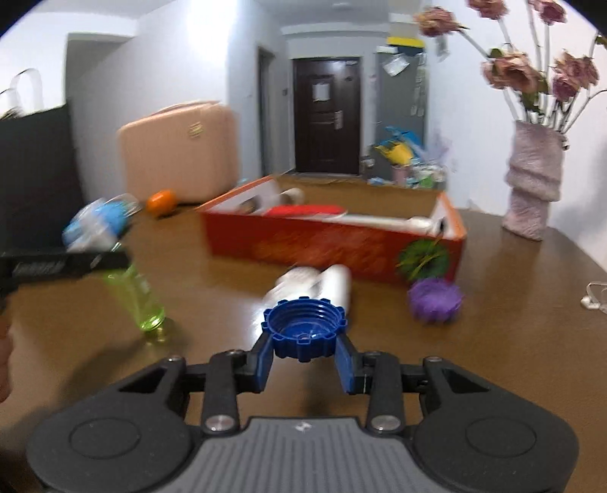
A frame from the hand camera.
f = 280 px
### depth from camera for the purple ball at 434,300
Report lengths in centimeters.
Depth: 25.1 centimeters.

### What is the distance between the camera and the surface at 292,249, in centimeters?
Looks like 33.0 centimeters.

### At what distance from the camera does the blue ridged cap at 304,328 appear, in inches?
Close to 6.4 inches.

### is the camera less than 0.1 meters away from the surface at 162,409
Yes.

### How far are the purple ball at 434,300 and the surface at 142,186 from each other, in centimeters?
Close to 69.5 centimeters.

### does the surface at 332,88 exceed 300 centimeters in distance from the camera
Yes.

